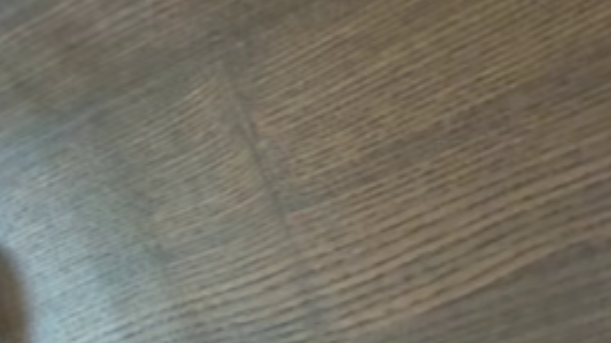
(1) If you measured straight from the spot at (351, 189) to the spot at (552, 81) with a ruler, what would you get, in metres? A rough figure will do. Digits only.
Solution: 0.07
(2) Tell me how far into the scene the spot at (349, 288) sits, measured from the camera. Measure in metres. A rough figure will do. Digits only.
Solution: 0.24
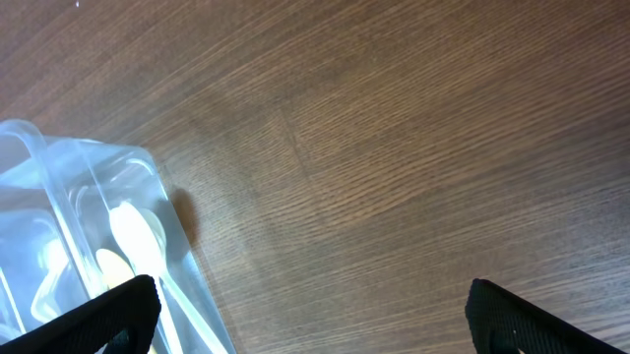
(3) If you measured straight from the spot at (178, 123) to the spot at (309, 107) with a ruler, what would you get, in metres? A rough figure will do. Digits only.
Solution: 0.11
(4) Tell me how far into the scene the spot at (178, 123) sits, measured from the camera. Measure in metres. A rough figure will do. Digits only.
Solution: 0.27
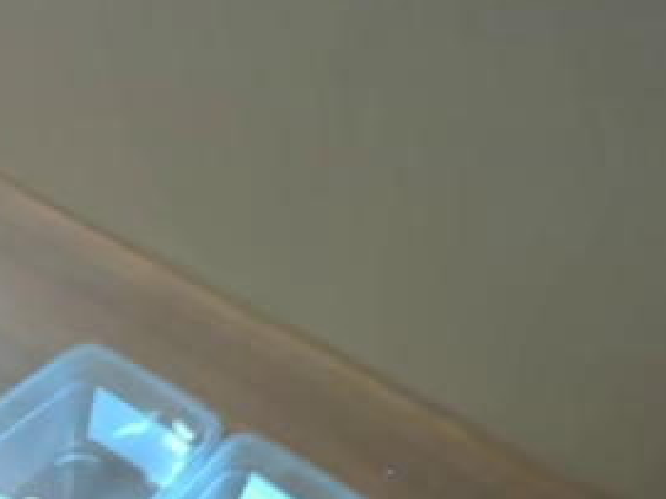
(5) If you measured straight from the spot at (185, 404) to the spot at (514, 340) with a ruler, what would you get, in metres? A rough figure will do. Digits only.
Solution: 0.31
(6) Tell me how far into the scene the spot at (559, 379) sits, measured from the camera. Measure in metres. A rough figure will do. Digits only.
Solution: 0.71
